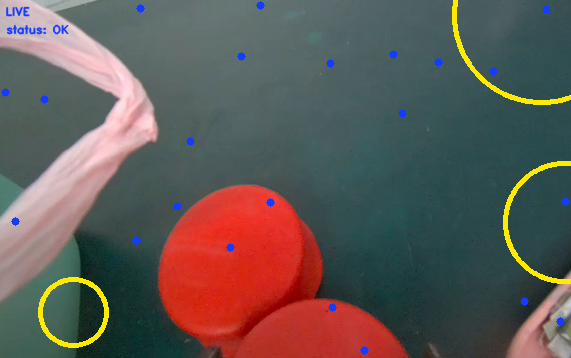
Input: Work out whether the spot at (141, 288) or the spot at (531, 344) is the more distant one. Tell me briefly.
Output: Probably the spot at (141, 288).
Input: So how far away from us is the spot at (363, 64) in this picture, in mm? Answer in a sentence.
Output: It's roughly 222 millimetres from the lens.
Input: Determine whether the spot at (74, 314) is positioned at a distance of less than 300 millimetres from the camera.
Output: yes
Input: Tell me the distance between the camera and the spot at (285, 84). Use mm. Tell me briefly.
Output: Depth: 229 millimetres.
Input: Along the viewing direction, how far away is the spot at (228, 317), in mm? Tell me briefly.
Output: 104 millimetres from the camera.
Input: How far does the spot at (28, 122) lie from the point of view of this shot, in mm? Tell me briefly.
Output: Looks like 274 millimetres.
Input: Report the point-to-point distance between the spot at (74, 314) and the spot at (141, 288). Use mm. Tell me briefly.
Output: 29 millimetres
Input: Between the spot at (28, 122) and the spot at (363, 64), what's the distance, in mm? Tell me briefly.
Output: 281 millimetres
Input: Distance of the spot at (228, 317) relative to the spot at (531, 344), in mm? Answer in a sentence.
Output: It comes to 119 millimetres.
